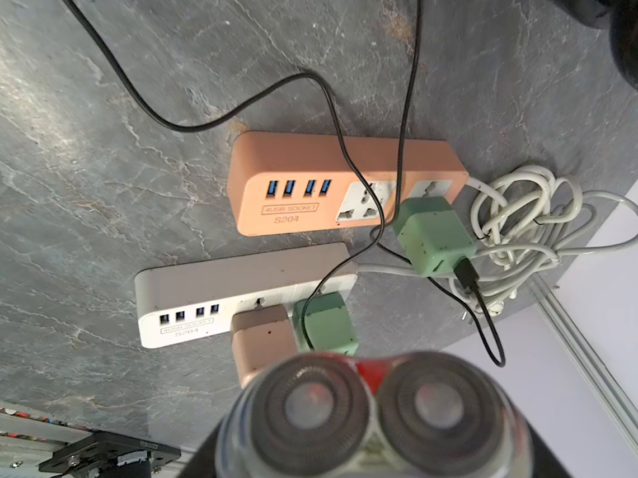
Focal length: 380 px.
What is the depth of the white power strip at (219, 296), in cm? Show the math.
True size ≈ 12.2 cm
Edge pixels: (137, 310), (319, 280)
Apparent size = √((319 - 137)² + (310 - 280)²) = 184 px
Depth = focal length · true size / apparent size = 380 · 12.2 / 184 = 25.2 cm
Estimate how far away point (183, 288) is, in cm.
25.3
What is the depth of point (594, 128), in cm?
35.7
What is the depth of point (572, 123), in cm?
33.4
